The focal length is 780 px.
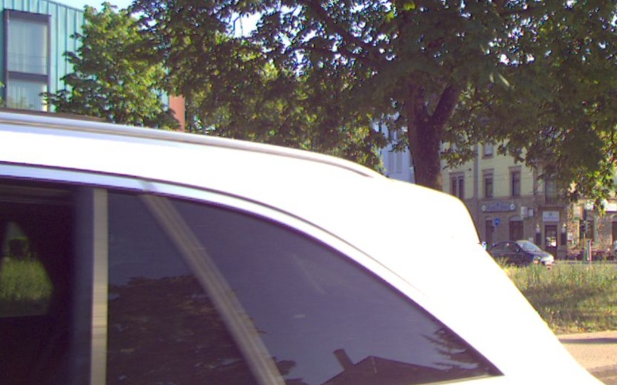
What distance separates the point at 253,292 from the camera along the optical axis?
2.68 m

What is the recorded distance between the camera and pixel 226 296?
2.64 m

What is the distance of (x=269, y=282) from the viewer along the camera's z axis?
2.24 m

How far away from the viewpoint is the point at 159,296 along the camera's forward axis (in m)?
2.66

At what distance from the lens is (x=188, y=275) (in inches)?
104

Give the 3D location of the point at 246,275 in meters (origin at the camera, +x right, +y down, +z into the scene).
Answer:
(-0.20, 0.26, 2.54)

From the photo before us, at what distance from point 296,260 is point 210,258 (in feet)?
2.86

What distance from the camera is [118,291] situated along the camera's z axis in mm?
2582

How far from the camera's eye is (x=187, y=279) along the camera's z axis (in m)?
2.70

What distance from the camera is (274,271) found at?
2.30 m

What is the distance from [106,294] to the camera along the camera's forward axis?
2558mm

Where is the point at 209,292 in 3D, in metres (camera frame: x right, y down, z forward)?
(-0.34, 0.33, 2.68)

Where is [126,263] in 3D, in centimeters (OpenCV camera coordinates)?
(-52, 20, 228)
